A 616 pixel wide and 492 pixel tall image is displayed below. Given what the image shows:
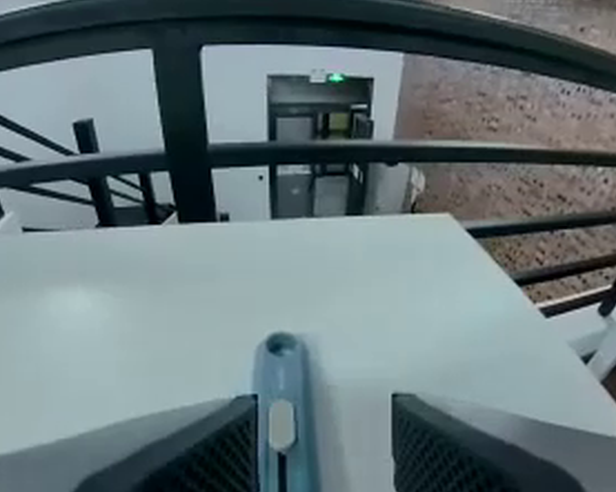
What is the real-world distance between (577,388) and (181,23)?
0.537m

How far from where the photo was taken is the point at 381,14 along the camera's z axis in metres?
0.398

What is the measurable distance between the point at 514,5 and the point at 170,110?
4.939 m

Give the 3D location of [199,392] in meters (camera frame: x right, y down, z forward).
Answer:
(-0.064, 0.086, 0.186)

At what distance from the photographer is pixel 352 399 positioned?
0.594 feet

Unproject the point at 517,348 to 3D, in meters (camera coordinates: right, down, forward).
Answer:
(0.141, 0.071, 0.202)

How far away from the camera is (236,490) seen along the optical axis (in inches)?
3.43

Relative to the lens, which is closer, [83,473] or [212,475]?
[83,473]

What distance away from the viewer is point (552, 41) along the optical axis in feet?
1.451

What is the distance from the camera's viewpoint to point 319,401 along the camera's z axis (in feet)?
0.591

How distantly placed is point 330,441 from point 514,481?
0.422 ft

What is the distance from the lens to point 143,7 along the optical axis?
346 mm

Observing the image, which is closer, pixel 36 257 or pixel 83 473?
pixel 83 473

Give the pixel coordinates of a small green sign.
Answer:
(332, 79)

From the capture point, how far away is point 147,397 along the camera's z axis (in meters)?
0.183

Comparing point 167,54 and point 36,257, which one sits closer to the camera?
point 36,257

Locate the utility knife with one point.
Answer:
[279,455]

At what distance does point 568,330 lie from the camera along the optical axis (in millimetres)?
1130

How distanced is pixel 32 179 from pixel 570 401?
70.2cm
